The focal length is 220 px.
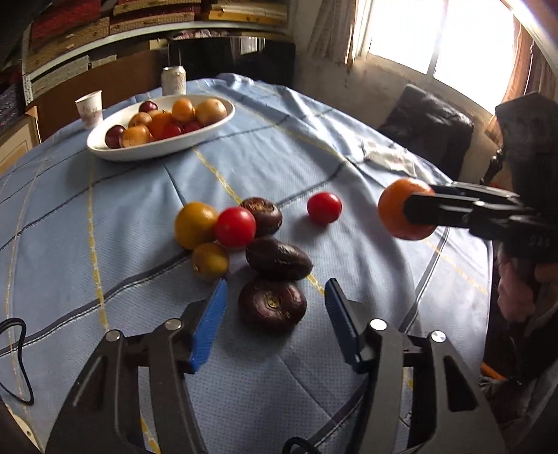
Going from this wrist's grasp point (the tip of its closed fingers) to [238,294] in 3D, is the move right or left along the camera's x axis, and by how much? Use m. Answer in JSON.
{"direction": "left", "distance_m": 0.026}

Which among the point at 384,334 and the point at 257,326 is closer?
the point at 384,334

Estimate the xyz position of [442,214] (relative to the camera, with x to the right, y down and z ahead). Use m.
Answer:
(0.095, -0.009, 0.095)

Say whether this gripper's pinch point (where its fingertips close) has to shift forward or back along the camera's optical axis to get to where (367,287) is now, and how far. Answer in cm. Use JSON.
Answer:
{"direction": "forward", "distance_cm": 2.5}

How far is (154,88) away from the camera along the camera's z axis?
3.013ft

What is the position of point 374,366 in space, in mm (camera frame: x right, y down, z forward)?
(31, 43, 52)

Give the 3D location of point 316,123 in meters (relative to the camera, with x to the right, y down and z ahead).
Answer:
(0.079, -0.210, 0.381)

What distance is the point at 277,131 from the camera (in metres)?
0.336

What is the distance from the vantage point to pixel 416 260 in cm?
18.5

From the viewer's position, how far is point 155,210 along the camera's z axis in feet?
0.613

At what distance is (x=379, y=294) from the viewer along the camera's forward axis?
149mm

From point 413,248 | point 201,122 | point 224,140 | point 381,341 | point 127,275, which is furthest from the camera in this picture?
point 224,140

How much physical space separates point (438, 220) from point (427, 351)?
79 mm

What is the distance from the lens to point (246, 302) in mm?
125

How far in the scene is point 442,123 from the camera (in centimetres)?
79.0

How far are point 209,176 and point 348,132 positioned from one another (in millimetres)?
294

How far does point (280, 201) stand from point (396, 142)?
1155 millimetres

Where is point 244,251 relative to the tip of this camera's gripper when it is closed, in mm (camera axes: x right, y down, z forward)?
(-25, -17, 40)

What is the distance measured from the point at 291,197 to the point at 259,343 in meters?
0.153

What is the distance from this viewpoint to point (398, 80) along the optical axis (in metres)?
0.972

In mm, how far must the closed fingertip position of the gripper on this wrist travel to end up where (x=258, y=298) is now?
13

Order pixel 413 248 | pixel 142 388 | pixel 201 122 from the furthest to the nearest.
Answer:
1. pixel 201 122
2. pixel 413 248
3. pixel 142 388

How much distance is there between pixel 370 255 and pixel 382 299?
0.046 meters

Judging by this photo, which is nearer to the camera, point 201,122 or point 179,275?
point 179,275

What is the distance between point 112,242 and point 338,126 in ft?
1.393

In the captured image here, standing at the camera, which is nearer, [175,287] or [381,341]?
[381,341]

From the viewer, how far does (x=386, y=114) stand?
3.763 feet
